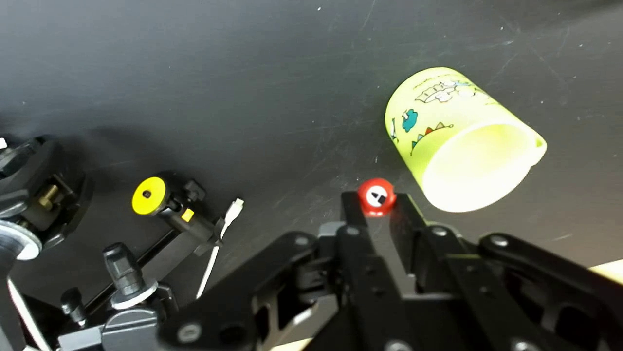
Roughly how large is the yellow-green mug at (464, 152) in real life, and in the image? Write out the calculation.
True span ≈ 12.6 cm
Edge pixels: (392, 96), (511, 189)
Span in the image = √((511 − 392)² + (189 − 96)²) = 151 px
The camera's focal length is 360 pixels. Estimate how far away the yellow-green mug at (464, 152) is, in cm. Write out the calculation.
Distance from the camera = focal length × true span / span in the image = 360 × 12.6 / 151 = 30.0 cm
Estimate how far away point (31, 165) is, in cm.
24.2
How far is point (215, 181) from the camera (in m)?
0.353
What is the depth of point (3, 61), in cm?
25.8
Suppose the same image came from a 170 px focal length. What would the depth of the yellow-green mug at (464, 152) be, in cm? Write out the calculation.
Distance from the camera = focal length × true span / span in the image = 170 × 12.6 / 151 = 14.2 cm
